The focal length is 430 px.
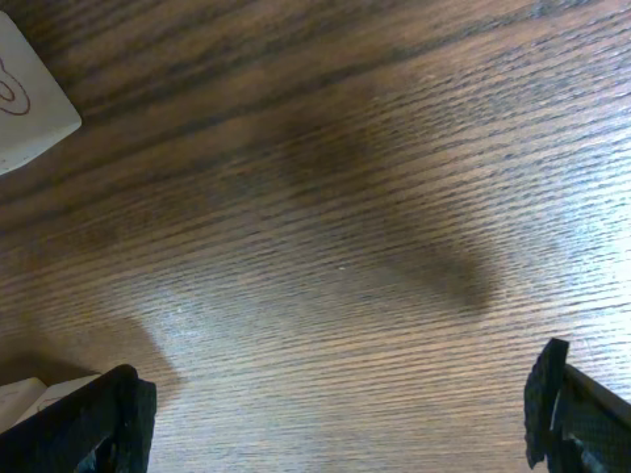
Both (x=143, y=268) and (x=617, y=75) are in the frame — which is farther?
(x=143, y=268)

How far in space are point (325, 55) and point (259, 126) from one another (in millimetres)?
23

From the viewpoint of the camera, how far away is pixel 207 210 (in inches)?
4.60

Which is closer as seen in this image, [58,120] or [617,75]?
[617,75]

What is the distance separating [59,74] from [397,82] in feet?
0.28

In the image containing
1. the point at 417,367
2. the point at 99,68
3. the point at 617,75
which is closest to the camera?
the point at 617,75

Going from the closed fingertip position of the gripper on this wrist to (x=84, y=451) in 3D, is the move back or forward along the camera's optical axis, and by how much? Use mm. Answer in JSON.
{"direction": "back", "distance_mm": 22}

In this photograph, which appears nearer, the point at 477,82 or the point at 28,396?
the point at 477,82

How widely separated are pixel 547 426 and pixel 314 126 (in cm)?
8.0

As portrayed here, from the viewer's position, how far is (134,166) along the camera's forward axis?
0.377 feet

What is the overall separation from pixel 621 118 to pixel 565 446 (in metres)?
0.07

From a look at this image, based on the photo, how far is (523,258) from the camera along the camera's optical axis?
0.10m

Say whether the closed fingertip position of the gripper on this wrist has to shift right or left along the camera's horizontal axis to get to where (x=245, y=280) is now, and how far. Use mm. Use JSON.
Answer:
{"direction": "left", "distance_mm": 21}

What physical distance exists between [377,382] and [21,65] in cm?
12.9

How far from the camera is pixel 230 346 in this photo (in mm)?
139

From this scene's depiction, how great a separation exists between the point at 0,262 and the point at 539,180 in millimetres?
164

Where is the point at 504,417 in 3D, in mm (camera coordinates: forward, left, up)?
(130, -58, -56)

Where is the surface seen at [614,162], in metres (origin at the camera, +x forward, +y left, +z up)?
(0.091, -0.065, 0.016)

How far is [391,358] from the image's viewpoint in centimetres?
12.8

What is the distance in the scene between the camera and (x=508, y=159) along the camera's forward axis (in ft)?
0.31

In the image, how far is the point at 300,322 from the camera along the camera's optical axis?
5.06 inches

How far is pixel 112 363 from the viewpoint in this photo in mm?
155

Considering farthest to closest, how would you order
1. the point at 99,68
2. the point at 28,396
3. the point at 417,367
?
1. the point at 28,396
2. the point at 417,367
3. the point at 99,68

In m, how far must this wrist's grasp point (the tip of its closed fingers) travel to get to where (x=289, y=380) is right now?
0.05

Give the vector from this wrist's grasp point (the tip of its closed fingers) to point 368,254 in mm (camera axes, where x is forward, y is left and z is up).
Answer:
(18, -14, 30)

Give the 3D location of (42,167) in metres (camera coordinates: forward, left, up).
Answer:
(0.121, 0.078, 0.020)

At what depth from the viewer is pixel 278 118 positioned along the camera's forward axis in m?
0.10
